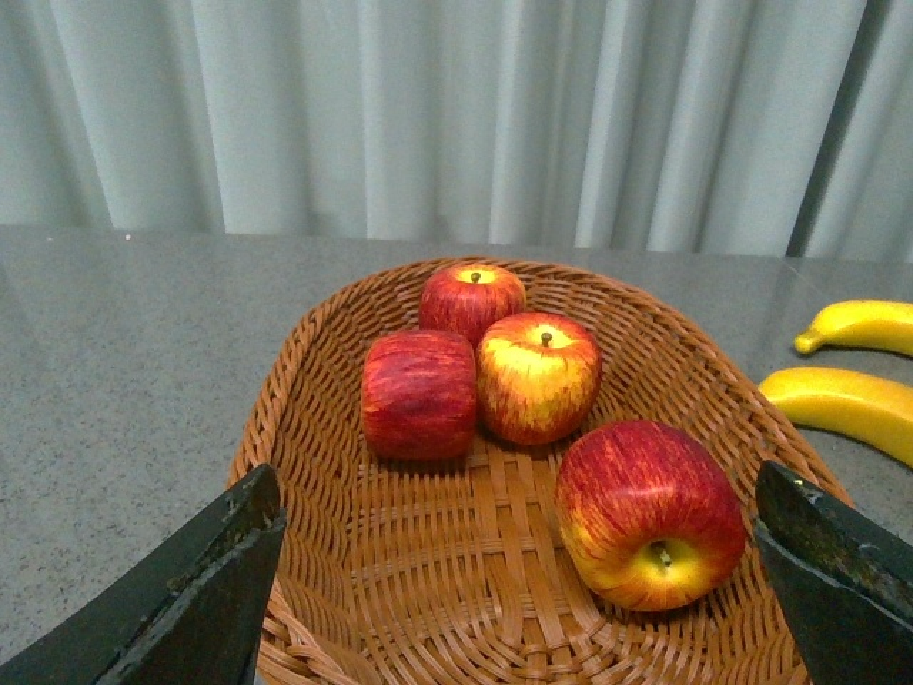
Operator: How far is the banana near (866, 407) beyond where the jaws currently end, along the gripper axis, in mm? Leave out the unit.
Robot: 203
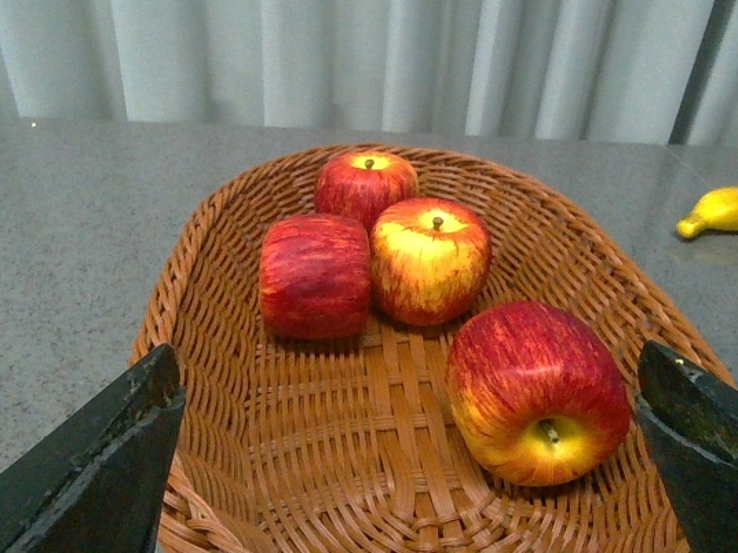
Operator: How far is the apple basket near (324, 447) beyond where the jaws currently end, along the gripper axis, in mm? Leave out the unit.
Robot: 88
